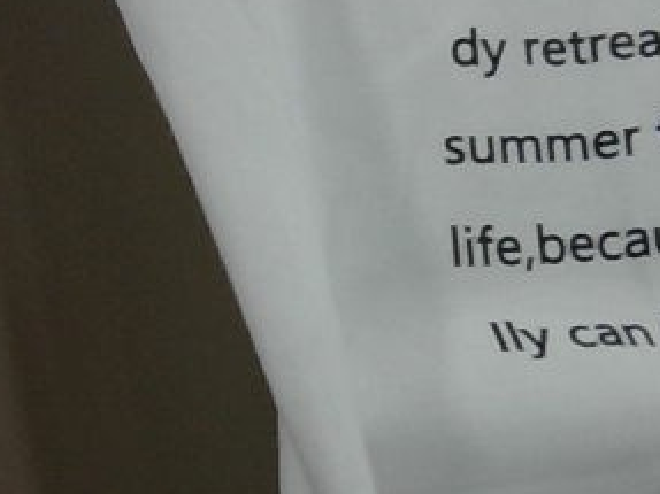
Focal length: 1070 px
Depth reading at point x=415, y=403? 0.213 metres
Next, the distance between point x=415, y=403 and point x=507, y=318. 0.027 metres
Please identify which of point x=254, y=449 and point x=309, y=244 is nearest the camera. point x=309, y=244
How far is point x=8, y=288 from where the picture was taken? 0.210 metres
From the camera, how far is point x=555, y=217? 0.231 metres
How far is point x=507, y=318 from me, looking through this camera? 0.222 metres
